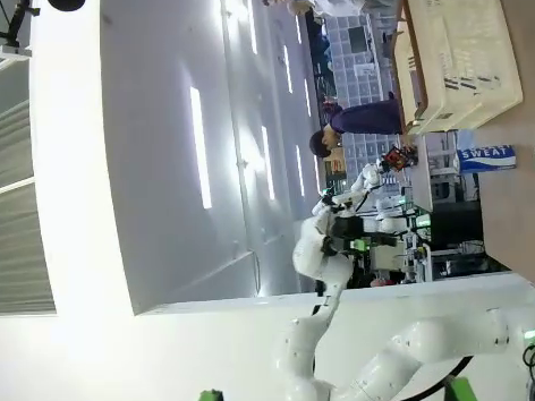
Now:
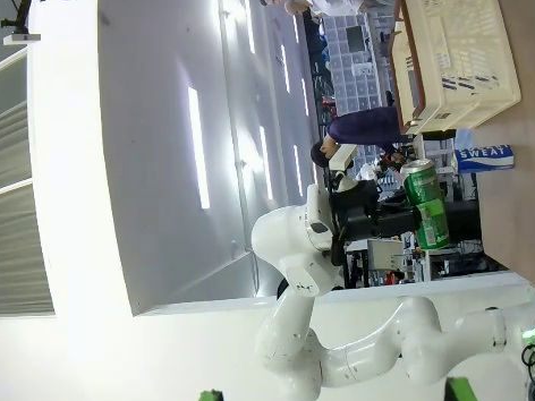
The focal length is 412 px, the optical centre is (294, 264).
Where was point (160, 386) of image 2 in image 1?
[161, 386]
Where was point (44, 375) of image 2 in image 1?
[45, 374]
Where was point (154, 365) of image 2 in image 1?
[155, 364]
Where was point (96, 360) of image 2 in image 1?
[97, 360]
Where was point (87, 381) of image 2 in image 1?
[88, 380]
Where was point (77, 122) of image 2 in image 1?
[79, 122]
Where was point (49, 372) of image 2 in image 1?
[50, 371]
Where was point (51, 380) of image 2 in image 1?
[52, 379]
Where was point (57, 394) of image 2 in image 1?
[58, 393]
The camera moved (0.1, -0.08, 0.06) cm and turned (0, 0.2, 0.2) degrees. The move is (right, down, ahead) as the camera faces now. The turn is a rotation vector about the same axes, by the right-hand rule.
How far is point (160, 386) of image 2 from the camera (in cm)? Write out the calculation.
Same point in image 1: (161, 386)
Lens distortion: too large to triangulate
Estimated depth ≈ 178.6 cm
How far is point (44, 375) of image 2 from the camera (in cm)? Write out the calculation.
Same point in image 1: (45, 374)
Lens distortion: too large to triangulate
Estimated depth ≈ 202.3 cm
